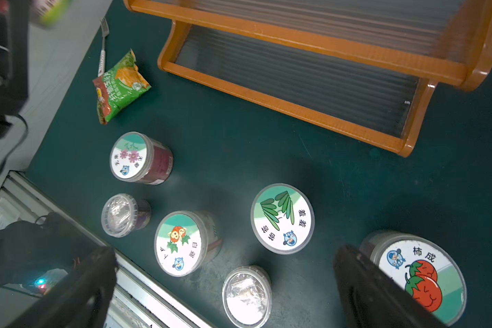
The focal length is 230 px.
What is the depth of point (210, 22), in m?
0.350
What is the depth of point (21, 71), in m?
0.154
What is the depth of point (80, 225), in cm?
51.0
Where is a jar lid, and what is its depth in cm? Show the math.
Pixel: (281, 209)
Endpoints: (252, 226), (312, 211)
Size in the image = sqrt((312 - 252)^2 + (226 - 211)^2) = 62 px
Physical size: about 8.2 cm
Depth = focal length * physical size / size in the image = 230 * 8.2 / 62 = 30.4 cm
